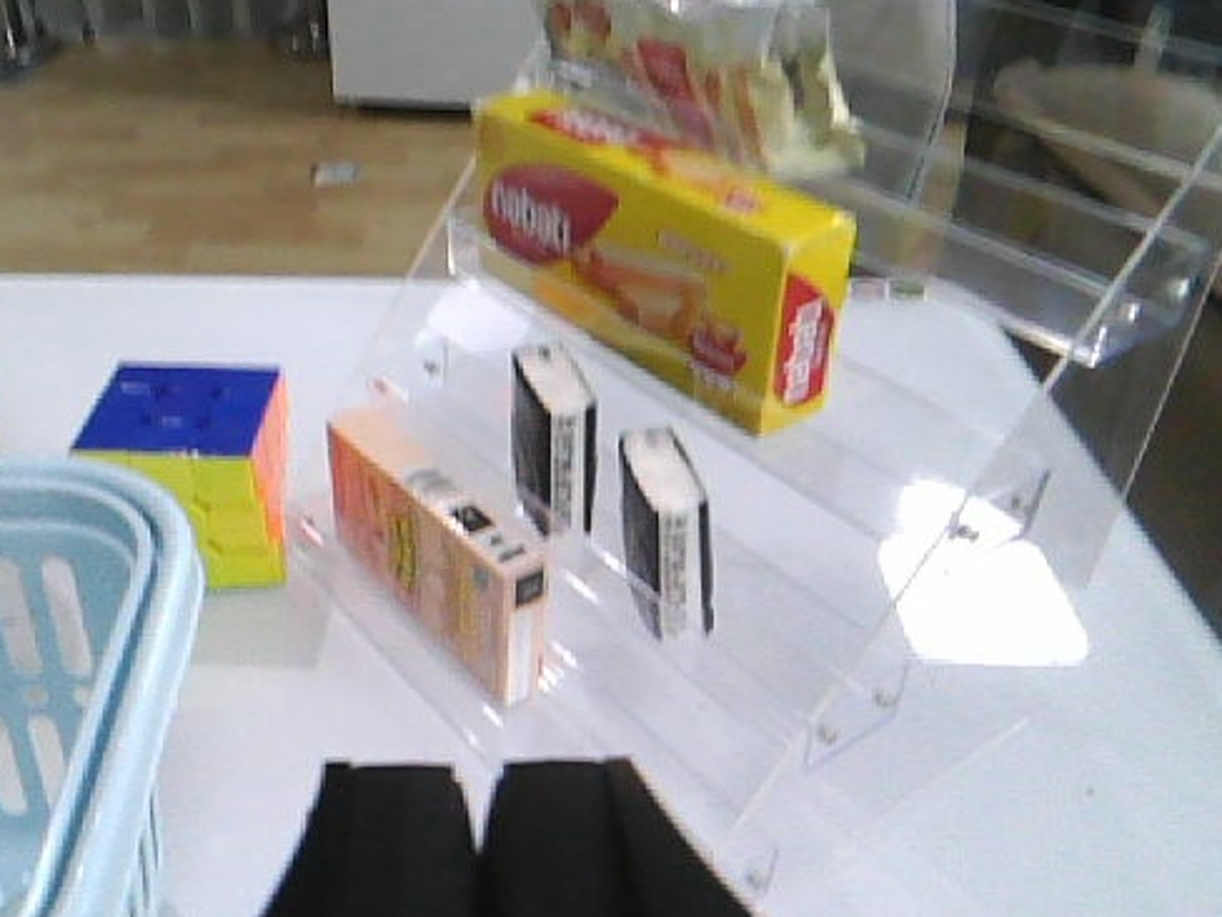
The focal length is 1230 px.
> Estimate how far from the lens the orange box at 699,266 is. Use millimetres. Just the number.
484
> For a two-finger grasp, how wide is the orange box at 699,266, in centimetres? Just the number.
9.0
